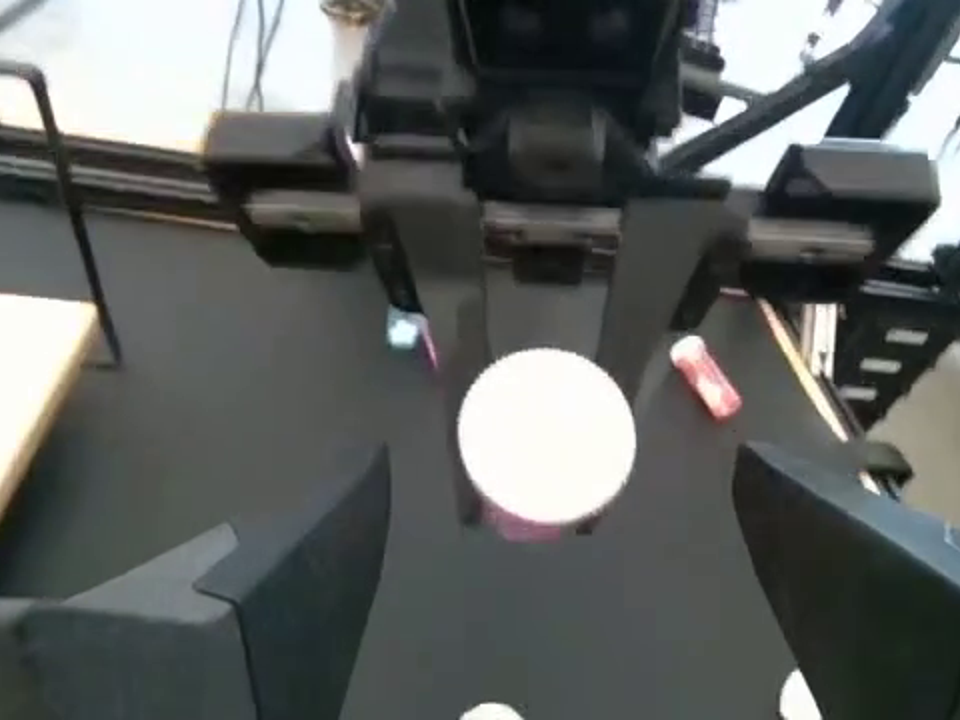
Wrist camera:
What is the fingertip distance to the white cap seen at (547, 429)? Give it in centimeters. 1.5
